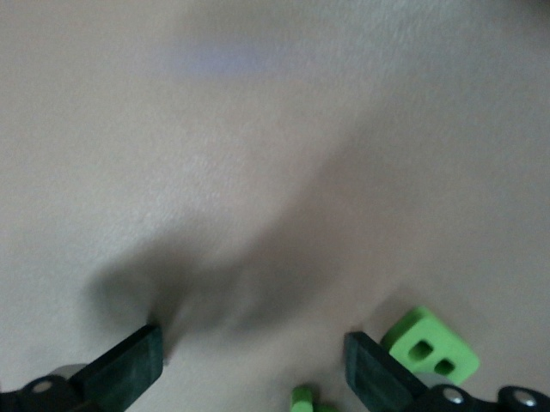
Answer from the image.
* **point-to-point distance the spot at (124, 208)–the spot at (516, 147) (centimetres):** 14
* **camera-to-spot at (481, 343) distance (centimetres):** 13
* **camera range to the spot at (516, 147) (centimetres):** 11
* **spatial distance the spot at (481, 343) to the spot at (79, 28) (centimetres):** 19
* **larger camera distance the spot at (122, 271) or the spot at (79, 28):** spot at (122, 271)
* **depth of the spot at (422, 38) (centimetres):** 10
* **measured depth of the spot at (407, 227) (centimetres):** 12
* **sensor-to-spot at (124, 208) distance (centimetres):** 12
